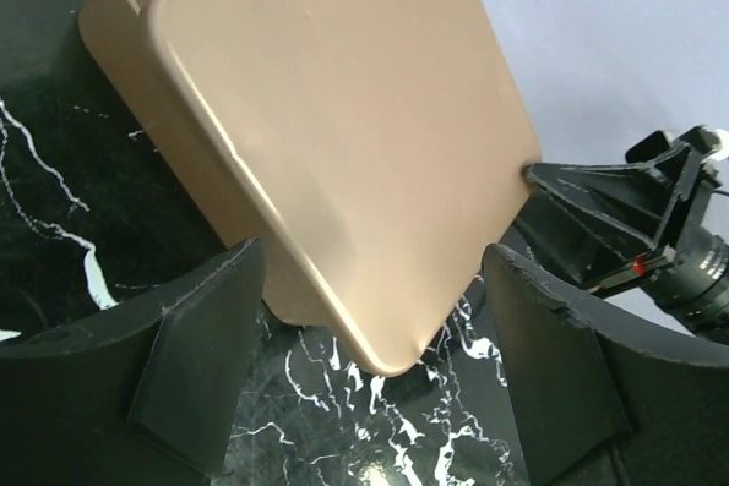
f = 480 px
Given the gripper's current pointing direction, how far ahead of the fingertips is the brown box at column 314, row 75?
About 7.8cm, forward only.
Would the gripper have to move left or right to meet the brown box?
The brown box? left.
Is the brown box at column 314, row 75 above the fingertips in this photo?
Yes.
